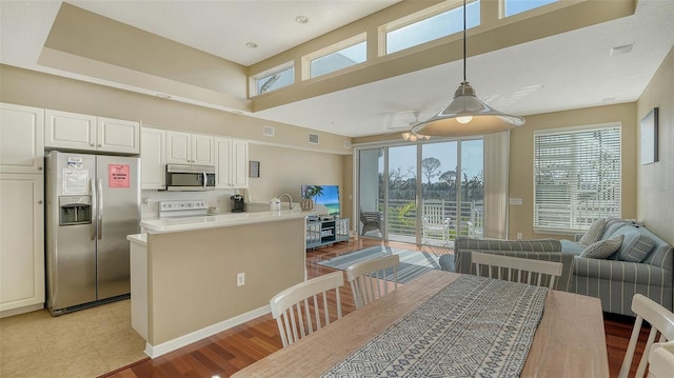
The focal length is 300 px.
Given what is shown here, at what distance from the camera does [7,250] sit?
2984mm

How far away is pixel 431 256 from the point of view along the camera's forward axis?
5.63 m

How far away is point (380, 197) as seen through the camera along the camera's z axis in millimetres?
7410

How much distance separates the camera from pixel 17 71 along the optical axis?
316 cm

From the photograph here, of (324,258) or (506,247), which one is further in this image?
(324,258)

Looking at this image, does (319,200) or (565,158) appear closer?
(565,158)

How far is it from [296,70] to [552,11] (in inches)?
122

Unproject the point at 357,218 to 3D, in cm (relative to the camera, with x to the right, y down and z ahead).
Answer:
(53, 76, 772)

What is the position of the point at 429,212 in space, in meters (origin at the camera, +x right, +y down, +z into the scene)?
(2.03, 0.51, 6.61)

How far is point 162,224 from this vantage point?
2377mm

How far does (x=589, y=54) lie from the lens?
9.25 ft

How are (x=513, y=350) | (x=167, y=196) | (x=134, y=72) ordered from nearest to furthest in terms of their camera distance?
(x=513, y=350)
(x=134, y=72)
(x=167, y=196)

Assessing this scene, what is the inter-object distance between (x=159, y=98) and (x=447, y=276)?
434 centimetres

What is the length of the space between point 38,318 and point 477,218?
6.52 metres

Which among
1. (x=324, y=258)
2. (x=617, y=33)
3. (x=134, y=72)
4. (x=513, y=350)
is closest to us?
(x=513, y=350)

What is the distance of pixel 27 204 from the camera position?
310 cm

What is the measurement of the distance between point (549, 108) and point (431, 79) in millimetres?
2661

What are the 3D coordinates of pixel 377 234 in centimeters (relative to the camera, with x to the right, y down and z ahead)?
(99, 111, 738)

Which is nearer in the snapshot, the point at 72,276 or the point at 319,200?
the point at 72,276

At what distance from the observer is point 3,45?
2.60 metres

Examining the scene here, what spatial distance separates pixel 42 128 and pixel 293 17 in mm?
2962

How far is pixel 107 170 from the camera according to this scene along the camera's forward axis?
3.39 metres

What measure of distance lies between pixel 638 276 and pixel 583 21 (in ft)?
7.56
